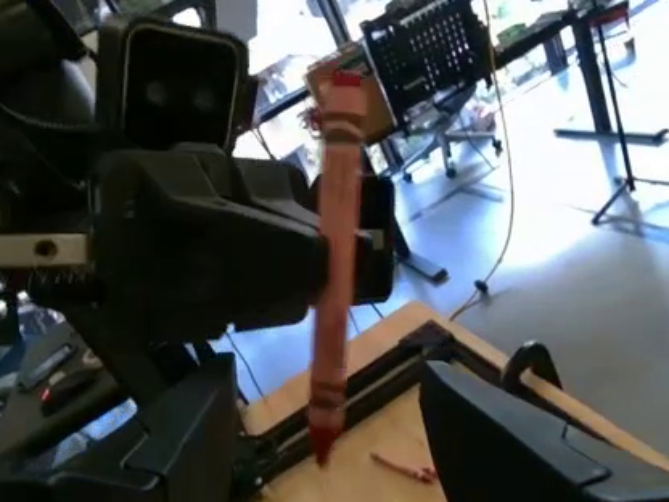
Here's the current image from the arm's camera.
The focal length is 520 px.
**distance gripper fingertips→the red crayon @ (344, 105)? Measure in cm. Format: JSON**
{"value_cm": 5.6}

